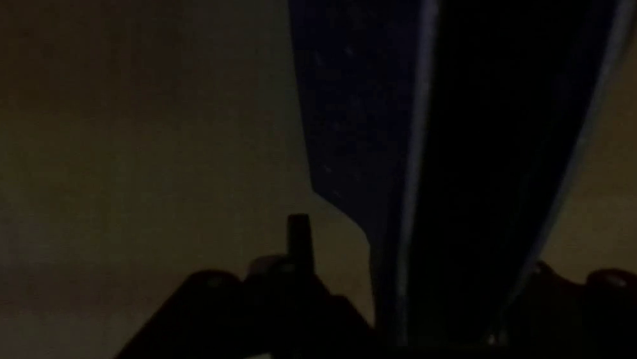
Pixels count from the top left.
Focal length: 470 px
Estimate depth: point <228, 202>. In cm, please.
I'd say 23 cm.
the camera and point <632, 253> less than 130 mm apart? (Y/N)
N
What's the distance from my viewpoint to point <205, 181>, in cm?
I'd say 22 cm.
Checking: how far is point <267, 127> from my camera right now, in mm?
Close to 208 mm.
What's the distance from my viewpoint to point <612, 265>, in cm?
It's 30 cm away.
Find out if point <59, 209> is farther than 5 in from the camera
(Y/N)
Y
